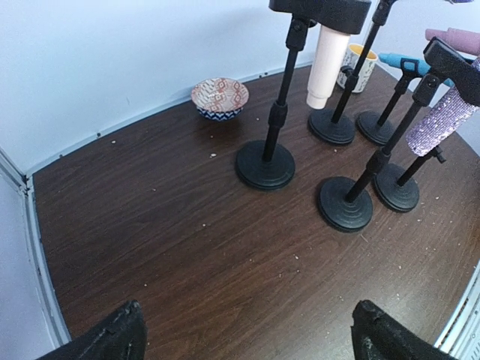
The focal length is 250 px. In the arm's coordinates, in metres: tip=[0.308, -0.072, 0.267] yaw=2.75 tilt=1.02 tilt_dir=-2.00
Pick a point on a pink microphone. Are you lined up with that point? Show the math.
Pink microphone: at (452, 110)
Going straight down, the gripper lands at: (236, 332)
Error right in the image ≈ 0.217 m
Error up in the image ≈ 0.173 m
Image right, in the arm's axes = (cos(yaw), sin(yaw)) = (cos(2.75), sin(2.75)) = (-0.924, 0.382)
Image up, in the arm's axes = (-sin(yaw), cos(yaw)) = (-0.382, -0.924)
Move = error right × image right + error up × image up = 0.217 × (-0.924, 0.382) + 0.173 × (-0.382, -0.924) = (-0.267, -0.077) m
Goal = tip + move = (0.308, -0.072) + (-0.267, -0.077) = (0.041, -0.149) m
Distance to move = √((-0.267)² + (-0.077)²) = 0.278 m
Lined up (within 0.02 m)? 0.278 ≥ 0.02, so no
